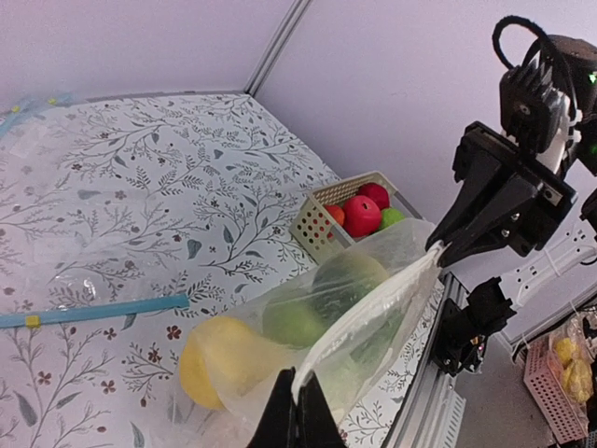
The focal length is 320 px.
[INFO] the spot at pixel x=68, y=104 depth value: 42.9 centimeters
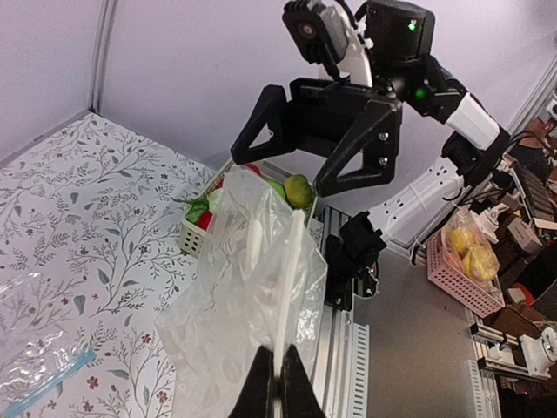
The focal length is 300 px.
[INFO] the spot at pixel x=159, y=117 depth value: 73.0 centimeters
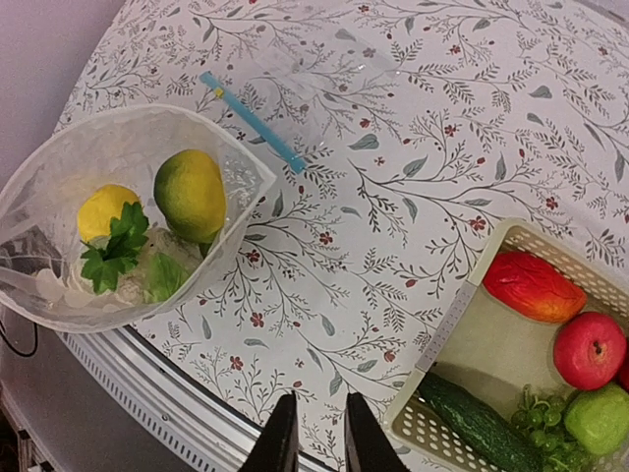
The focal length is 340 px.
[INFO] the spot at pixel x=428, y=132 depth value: 34.4 centimeters
